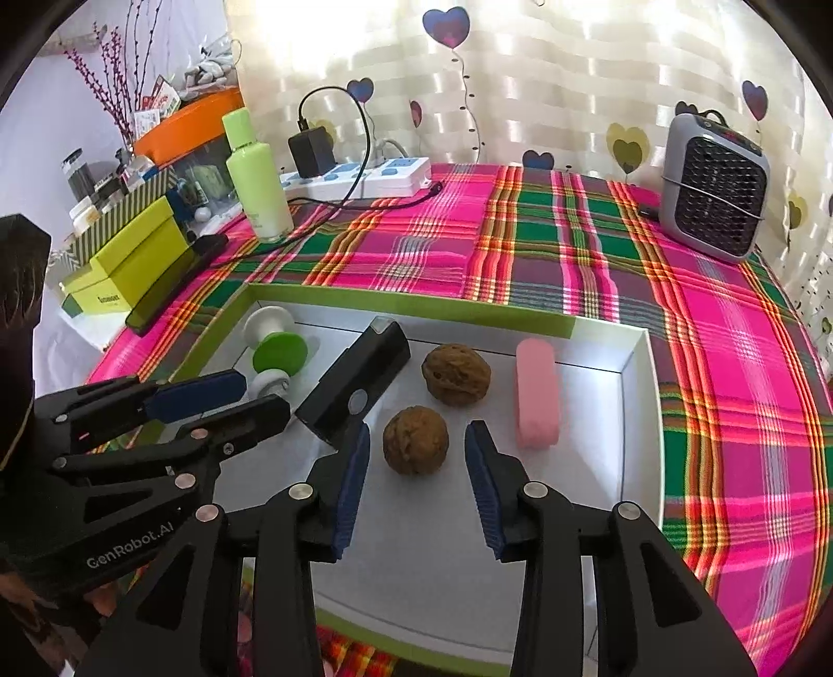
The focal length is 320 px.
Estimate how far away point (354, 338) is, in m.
0.191
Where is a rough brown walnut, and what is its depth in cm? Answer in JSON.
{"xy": [458, 377], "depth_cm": 13.5}
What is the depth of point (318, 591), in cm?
10.3
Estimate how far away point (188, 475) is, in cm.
7.3
